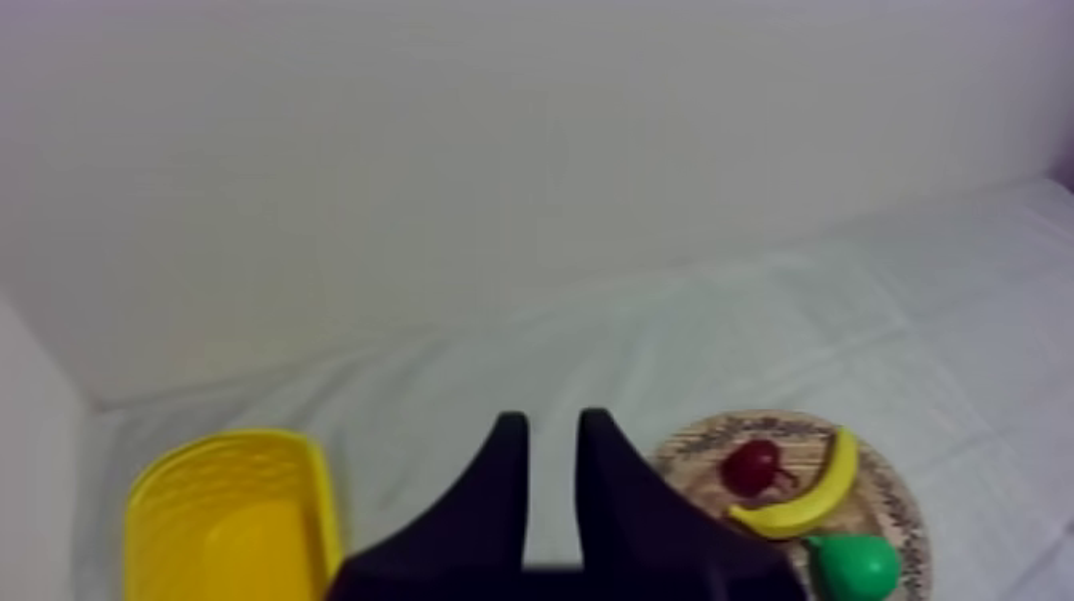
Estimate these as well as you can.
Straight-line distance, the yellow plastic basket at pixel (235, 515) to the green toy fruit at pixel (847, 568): 580 millimetres.
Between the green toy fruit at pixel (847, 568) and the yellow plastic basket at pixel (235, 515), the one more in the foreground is the green toy fruit.
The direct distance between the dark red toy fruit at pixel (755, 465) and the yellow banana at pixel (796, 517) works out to 65 millimetres.
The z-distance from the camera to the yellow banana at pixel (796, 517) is 511 millimetres.
